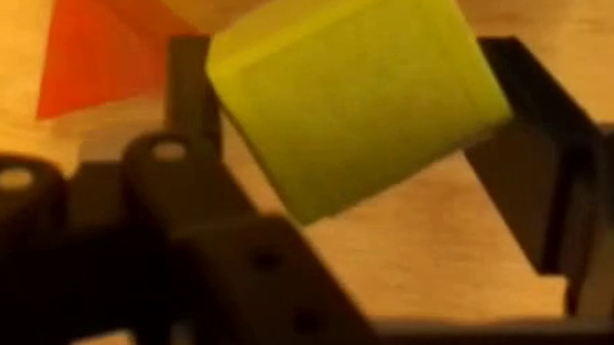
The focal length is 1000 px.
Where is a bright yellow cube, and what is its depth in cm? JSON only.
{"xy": [349, 72], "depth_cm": 14.4}
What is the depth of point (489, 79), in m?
0.144
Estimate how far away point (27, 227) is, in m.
0.110
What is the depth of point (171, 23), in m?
0.305
